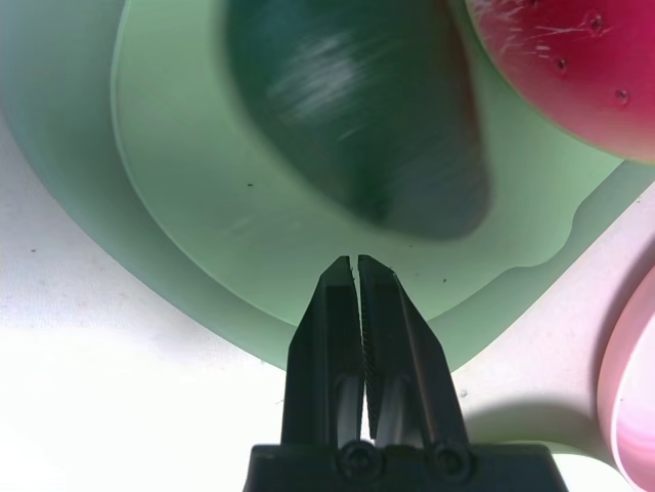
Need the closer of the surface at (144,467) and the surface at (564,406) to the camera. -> The surface at (144,467).
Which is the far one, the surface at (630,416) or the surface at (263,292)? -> The surface at (630,416).
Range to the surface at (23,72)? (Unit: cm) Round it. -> 12 centimetres.
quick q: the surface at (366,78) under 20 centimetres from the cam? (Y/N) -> Y.
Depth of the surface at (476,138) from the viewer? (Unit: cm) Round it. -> 15 centimetres.
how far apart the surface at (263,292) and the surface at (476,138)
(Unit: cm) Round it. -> 10 centimetres.
